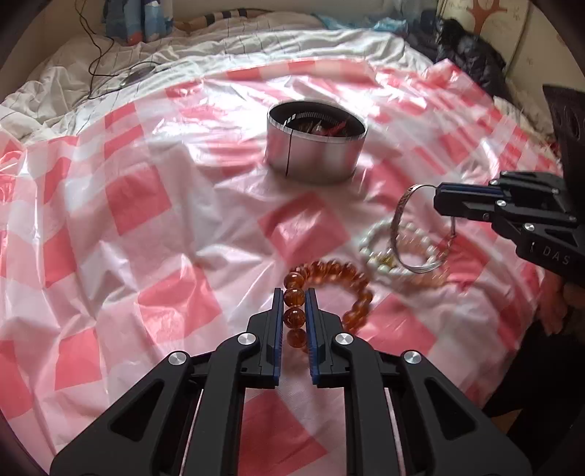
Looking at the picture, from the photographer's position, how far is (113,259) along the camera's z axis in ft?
0.47

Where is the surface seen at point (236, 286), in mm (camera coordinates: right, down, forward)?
(-37, 33, 150)

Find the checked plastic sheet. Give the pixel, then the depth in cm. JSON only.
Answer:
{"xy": [146, 205], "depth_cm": 16.8}

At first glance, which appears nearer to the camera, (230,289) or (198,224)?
(230,289)

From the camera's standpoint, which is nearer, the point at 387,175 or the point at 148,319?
the point at 148,319

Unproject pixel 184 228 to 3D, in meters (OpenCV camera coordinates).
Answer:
(-0.086, -0.008, 0.169)

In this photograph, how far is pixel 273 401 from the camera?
9.9 centimetres

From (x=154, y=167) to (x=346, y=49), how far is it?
69.4 cm

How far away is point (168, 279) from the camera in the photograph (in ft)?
0.49

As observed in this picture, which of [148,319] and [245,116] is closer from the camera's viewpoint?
[148,319]

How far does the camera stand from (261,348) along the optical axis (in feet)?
0.26

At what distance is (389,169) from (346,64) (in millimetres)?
313

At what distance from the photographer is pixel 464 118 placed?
0.37 m

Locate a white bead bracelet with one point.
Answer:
(380,249)

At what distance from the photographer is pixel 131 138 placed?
197mm

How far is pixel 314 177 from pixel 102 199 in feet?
0.66

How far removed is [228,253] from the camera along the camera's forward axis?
0.536 feet

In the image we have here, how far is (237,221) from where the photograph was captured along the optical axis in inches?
6.85

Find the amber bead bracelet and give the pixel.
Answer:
(340, 278)

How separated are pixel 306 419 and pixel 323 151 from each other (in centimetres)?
19.1
